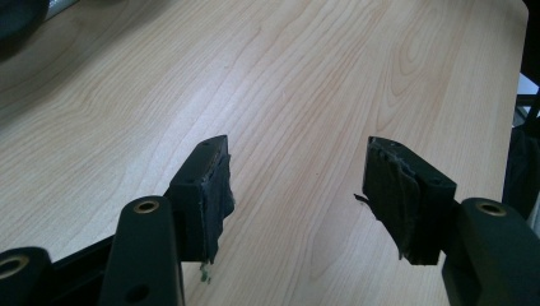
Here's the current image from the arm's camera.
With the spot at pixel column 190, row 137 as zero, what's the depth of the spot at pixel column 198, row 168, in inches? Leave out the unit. -4.0
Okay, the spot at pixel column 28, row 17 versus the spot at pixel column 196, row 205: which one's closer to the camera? spot at pixel column 196, row 205
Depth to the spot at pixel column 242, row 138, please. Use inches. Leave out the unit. 7.5
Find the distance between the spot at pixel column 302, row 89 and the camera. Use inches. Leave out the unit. 8.7
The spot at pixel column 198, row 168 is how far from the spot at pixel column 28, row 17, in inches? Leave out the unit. 5.9
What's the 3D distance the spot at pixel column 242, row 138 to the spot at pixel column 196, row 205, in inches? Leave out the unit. 4.7
